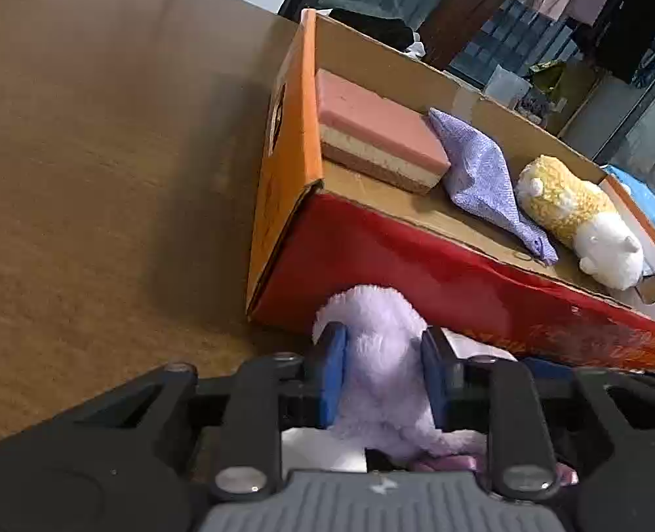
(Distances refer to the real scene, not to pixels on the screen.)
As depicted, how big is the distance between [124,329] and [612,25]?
3.530 metres

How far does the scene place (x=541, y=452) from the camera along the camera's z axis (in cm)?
6.5

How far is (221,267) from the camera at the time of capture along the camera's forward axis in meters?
0.208

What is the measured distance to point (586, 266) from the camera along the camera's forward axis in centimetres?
34.4

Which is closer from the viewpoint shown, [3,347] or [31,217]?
[3,347]

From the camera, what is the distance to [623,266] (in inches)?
12.80

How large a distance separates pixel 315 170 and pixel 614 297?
1.076 feet

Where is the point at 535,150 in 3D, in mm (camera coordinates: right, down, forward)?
(179, -99, 390)

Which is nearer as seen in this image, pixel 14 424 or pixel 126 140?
pixel 14 424

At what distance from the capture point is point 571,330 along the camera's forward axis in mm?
202

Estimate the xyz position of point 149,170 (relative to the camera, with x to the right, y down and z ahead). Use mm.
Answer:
(-89, -45, 228)

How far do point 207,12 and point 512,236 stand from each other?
1.098ft

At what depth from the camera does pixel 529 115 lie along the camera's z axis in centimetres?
337.9

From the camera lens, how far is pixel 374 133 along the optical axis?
0.989 feet

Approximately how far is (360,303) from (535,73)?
3.898m

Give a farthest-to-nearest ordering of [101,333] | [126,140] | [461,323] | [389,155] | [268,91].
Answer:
[268,91] > [389,155] > [126,140] > [461,323] > [101,333]

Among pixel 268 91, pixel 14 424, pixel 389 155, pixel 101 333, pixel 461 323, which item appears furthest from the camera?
pixel 268 91

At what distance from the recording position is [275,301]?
18.3 centimetres

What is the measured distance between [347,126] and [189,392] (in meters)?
0.232

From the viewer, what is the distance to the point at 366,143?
0.303 meters

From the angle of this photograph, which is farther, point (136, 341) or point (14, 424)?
point (136, 341)

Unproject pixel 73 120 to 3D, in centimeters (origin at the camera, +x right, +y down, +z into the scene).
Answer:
(-13.4, -7.1, 22.4)

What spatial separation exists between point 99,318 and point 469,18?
152.3 cm
